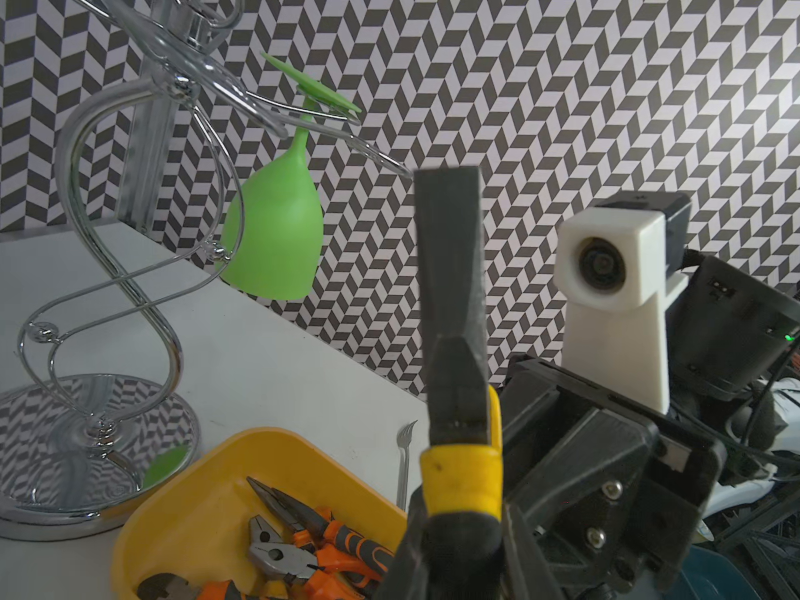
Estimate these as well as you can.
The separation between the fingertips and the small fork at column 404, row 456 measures 432 millimetres.
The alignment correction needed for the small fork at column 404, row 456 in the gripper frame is 65 millimetres left and 307 millimetres down.
